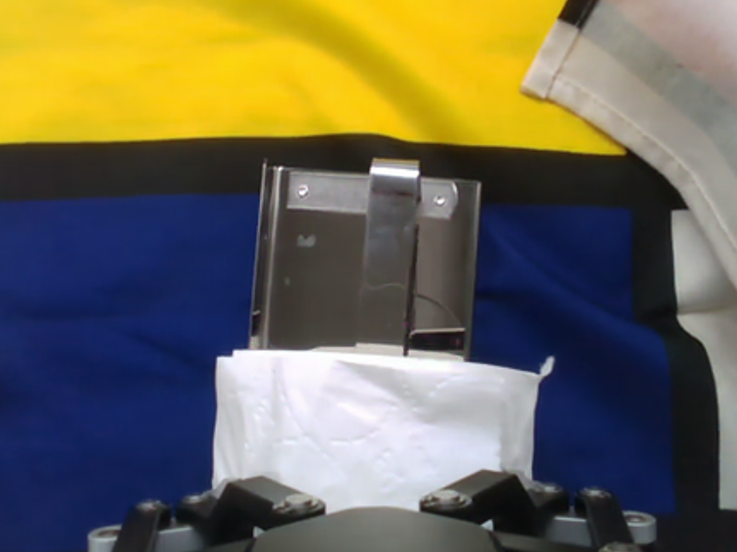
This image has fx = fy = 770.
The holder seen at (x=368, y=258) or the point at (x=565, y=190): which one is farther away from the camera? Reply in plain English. the point at (x=565, y=190)
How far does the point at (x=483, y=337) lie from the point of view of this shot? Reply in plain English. That's 0.362 m.
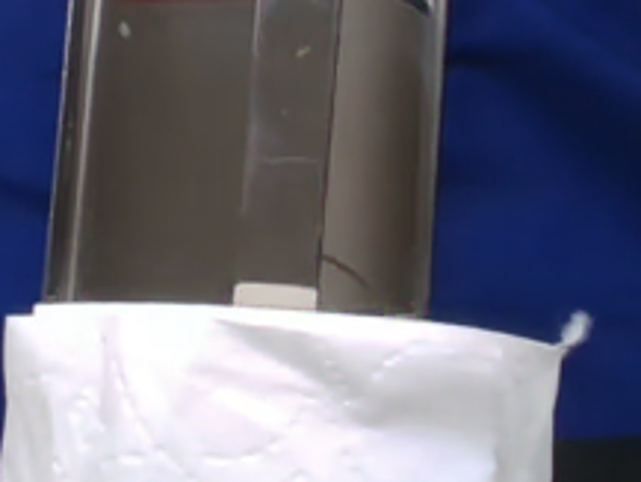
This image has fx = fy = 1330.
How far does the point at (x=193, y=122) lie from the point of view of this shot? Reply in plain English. That's 0.355 m.
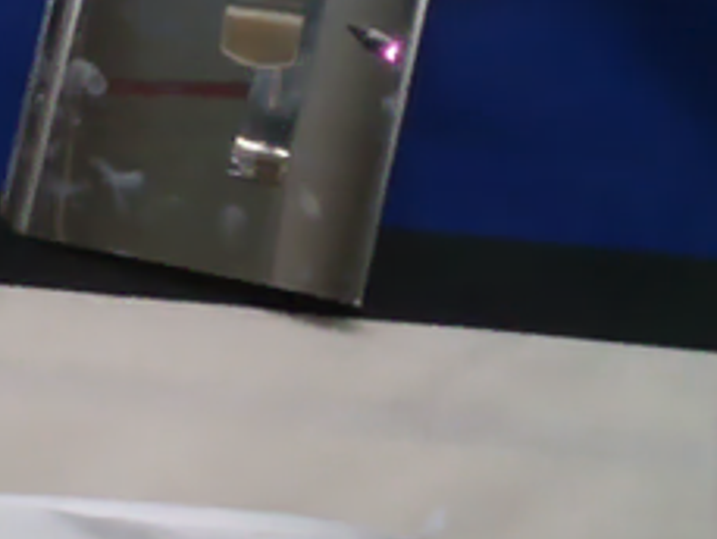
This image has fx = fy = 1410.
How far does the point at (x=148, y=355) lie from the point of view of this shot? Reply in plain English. That's 0.334 m.
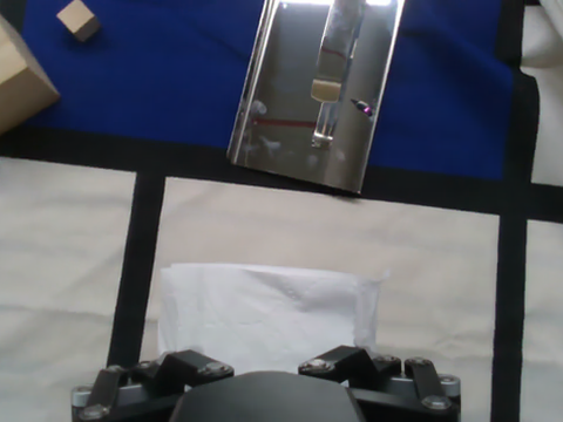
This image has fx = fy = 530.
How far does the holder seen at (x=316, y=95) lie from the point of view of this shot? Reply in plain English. That's 0.328 m.
